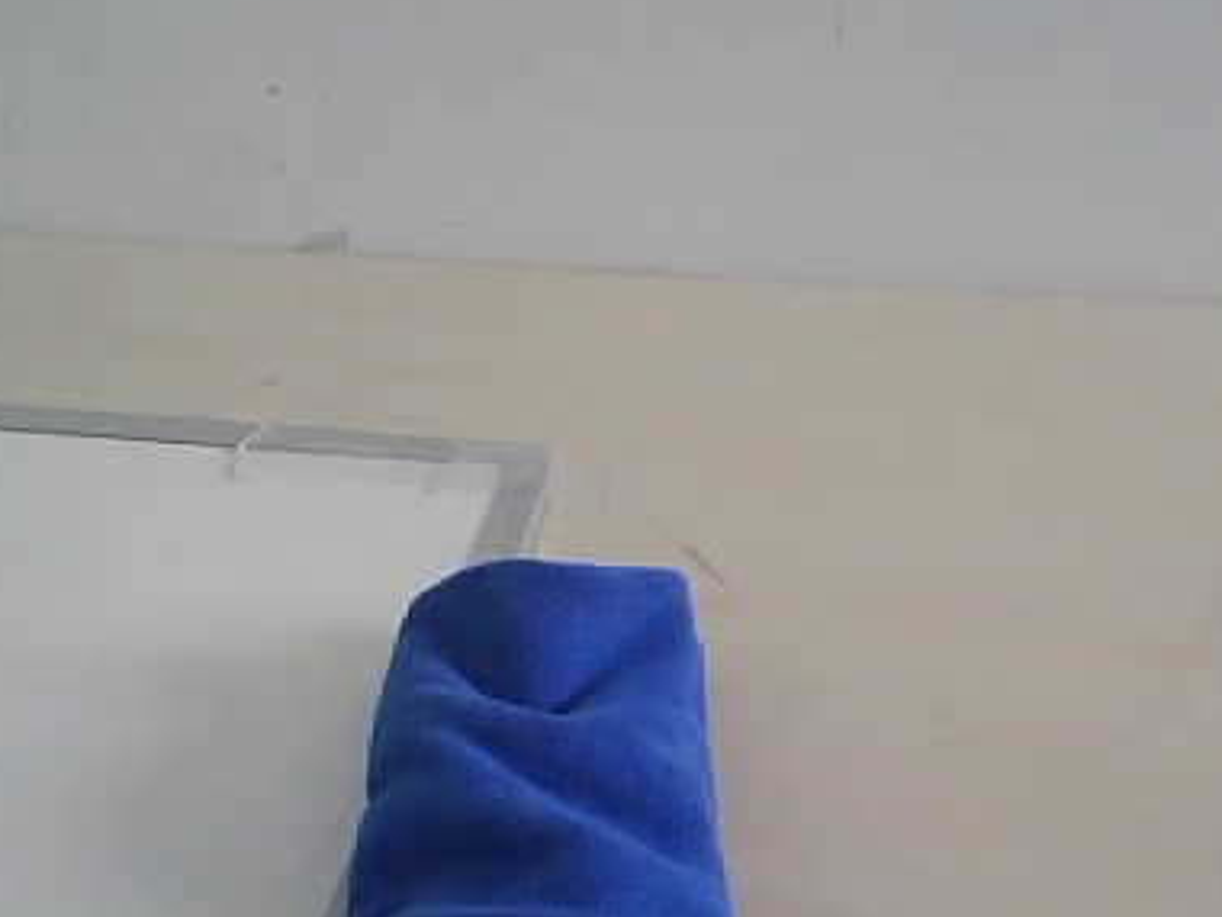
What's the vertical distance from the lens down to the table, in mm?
About 263 millimetres
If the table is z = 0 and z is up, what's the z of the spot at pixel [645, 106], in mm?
About 67 millimetres
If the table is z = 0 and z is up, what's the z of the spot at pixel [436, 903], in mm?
About 48 millimetres
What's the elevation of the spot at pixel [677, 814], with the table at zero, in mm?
About 47 millimetres
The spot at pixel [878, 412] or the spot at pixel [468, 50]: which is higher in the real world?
The spot at pixel [468, 50]
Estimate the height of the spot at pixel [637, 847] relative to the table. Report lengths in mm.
About 52 millimetres
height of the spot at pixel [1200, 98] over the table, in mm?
About 79 millimetres
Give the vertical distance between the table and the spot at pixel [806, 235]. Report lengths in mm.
About 19 millimetres
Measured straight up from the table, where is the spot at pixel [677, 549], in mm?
About 0 millimetres
